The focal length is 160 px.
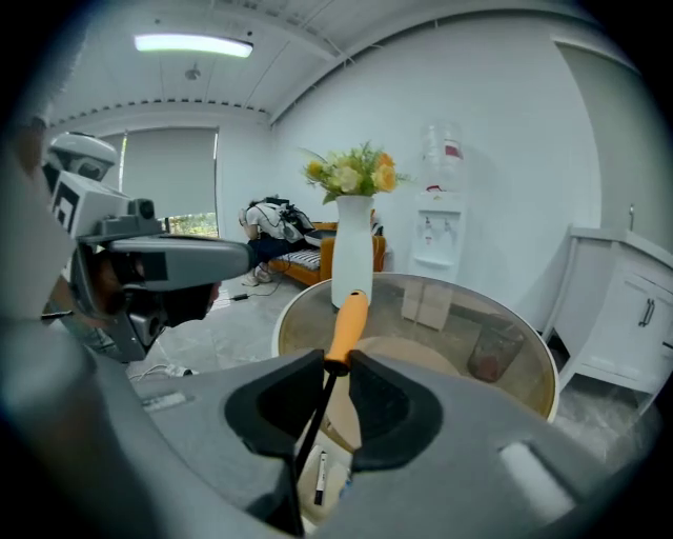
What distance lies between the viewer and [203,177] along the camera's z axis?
211.3cm

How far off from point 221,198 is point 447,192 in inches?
131.03

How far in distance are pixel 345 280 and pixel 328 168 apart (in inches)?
8.94

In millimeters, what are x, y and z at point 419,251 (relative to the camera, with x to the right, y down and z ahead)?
(505, -117, 934)

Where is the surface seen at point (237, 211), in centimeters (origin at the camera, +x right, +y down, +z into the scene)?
(-192.8, -111.4, 261.9)

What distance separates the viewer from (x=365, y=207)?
0.289 m

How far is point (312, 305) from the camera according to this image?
0.380 metres

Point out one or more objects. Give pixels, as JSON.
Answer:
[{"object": "shaft", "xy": [312, 422]}, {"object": "black pen", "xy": [321, 477]}, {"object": "handle", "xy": [349, 324]}]

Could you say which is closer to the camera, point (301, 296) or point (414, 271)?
point (301, 296)

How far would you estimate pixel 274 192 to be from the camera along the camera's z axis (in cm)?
286.8

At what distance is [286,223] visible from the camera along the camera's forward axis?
136.3 cm

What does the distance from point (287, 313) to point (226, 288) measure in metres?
1.642

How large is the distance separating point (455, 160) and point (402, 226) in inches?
26.54

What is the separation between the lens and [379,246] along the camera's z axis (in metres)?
1.365

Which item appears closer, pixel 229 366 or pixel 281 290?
pixel 229 366

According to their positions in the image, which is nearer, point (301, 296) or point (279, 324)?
point (279, 324)

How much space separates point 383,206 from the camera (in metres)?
1.385

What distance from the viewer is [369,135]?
4.216ft
